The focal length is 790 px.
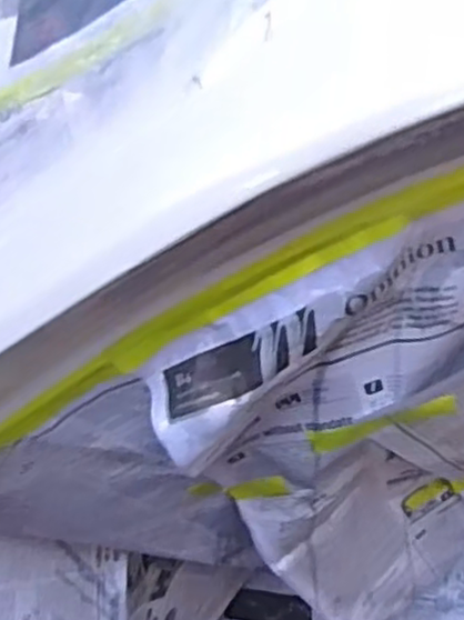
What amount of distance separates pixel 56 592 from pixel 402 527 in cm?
30.4

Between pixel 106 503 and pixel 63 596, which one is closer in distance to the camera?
pixel 106 503

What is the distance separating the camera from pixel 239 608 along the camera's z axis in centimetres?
97.9

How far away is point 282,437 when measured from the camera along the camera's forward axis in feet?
1.518

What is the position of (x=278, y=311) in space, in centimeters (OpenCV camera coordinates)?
(2.2, 0.1, 36.7)

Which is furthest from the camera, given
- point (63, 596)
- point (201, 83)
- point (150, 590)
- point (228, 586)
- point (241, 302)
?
point (228, 586)

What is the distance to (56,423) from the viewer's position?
0.426 meters

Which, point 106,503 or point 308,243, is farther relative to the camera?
point 106,503

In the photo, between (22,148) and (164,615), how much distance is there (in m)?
0.616

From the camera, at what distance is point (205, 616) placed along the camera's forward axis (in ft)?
3.093

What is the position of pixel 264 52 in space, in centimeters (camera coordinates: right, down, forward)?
(1.4, -10.3, 33.2)

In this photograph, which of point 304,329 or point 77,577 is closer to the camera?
point 304,329

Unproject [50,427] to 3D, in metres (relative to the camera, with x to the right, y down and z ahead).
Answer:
(-0.097, 0.064, 0.428)

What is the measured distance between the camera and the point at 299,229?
1.137 ft

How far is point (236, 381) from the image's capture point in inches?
15.08

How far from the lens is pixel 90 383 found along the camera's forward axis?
1.322 ft

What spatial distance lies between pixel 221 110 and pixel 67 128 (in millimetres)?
84

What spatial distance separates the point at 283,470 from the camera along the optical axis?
486 mm

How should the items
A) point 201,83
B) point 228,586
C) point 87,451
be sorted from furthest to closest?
point 228,586 → point 87,451 → point 201,83

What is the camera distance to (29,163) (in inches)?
14.88

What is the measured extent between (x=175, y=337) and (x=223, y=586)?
2.134ft

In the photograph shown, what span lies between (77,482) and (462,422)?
0.255 meters

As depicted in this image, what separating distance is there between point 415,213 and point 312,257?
0.049m
